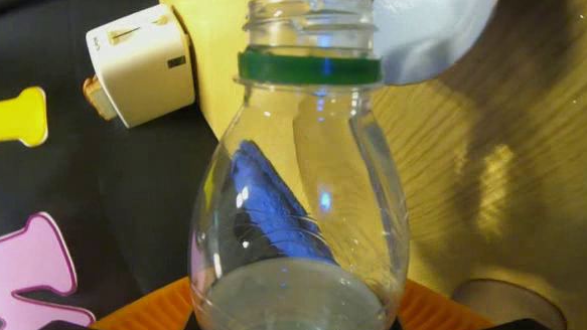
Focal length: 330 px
Operator: Depth estimate for the spot at <94, 259>, please. Use meters. Format: JSON
Robot: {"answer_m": 0.383}
Operator: Compute the depth of the spot at <24, 128> in camera coordinates. Use meters. Format: JSON
Robot: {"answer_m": 0.433}
Operator: depth of the spot at <38, 57>
Use meters. Format: JSON
Robot: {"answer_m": 0.502}
Operator: Give the 3D distance separating the spot at <295, 325> and the spot at <94, 259>. Use meters. Format: JSON
Robot: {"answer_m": 0.434}
Operator: Estimate the distance from the camera to the spot at <271, 253>. Use meters. Format: JSON
Robot: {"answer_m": 0.077}
